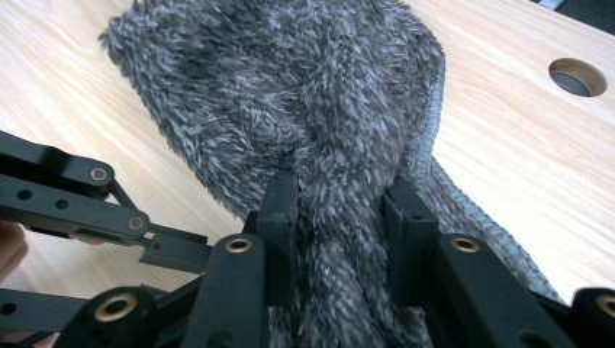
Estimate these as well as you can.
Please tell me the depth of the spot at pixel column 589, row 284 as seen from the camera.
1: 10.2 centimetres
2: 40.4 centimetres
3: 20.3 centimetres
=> 3: 20.3 centimetres
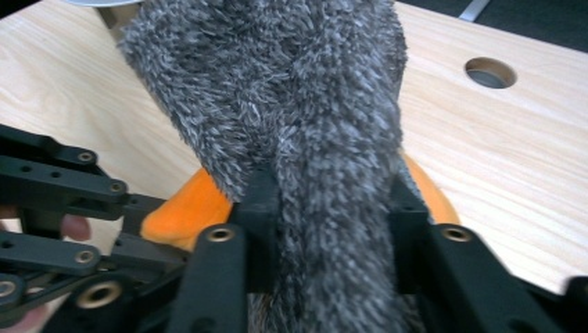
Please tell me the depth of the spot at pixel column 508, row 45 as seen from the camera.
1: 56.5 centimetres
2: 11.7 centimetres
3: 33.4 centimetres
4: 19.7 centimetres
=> 3: 33.4 centimetres
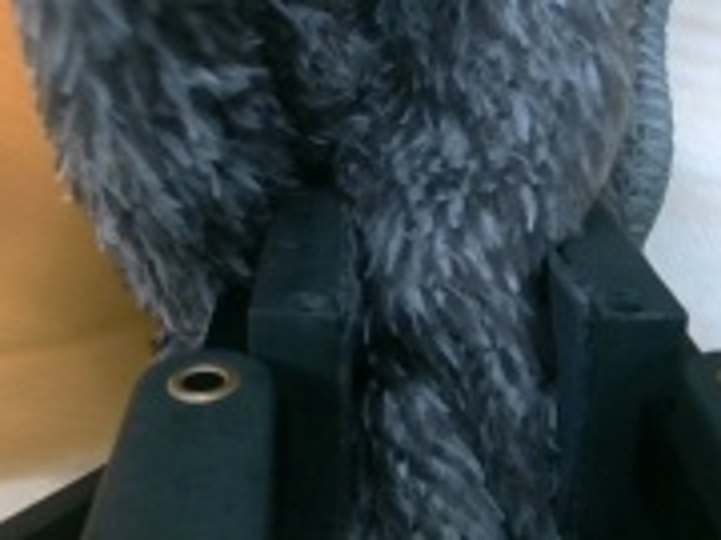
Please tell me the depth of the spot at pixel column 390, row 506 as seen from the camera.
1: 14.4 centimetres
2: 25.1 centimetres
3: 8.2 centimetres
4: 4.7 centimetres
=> 3: 8.2 centimetres
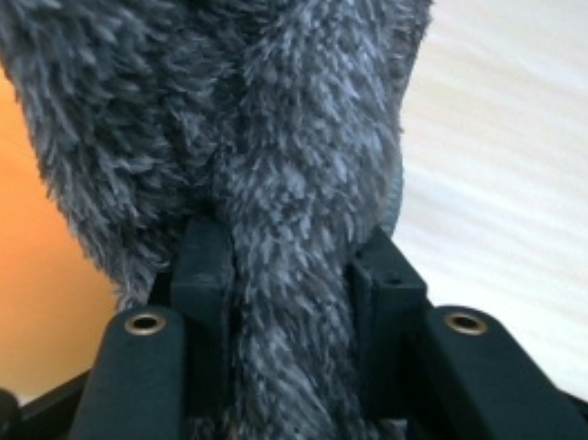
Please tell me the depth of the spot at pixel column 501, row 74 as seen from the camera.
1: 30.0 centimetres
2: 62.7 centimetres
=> 1: 30.0 centimetres
